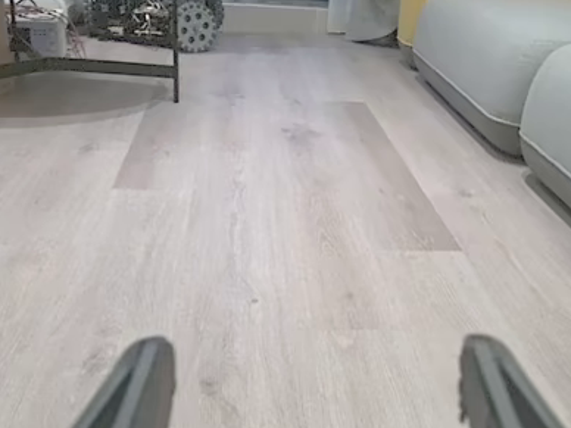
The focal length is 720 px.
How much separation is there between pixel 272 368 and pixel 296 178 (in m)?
0.793

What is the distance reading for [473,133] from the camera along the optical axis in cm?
217.6

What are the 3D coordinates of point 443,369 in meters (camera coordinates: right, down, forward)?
(0.229, 0.227, 1.023)

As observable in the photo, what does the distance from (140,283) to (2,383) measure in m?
0.320

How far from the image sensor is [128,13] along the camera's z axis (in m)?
3.193

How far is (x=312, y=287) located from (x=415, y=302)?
0.588ft

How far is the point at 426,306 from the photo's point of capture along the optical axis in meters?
1.195

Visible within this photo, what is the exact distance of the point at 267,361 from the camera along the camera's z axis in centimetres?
103.7

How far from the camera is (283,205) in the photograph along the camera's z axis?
5.212ft

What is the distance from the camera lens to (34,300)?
3.891 feet

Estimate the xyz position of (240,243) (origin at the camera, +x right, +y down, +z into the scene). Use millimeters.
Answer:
(-86, 57, 1396)

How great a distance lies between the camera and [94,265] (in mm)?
1298

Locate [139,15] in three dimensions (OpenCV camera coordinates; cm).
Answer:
(-61.7, -83.8, 317.1)

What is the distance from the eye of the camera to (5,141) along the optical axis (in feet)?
6.319

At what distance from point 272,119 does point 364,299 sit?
1.105 m

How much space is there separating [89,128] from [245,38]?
152.0cm

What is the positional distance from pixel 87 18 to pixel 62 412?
104.27 inches

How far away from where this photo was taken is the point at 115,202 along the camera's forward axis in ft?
5.162
